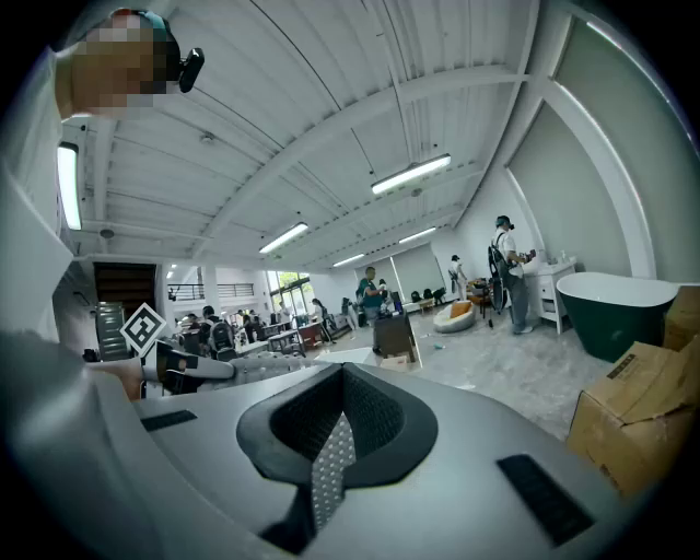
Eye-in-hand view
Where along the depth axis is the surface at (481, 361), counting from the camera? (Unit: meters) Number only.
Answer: 1.58
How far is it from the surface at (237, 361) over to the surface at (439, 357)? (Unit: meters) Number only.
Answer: 2.67
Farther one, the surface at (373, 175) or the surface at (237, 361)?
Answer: surface at (373, 175)
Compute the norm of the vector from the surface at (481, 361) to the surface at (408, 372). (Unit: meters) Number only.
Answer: 0.97
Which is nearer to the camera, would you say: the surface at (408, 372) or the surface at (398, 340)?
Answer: surface at (408, 372)
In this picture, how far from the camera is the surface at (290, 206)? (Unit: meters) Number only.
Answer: 2.55
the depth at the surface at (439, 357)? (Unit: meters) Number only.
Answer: 2.15
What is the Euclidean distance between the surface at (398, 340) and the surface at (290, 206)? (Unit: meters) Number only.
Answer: 2.77
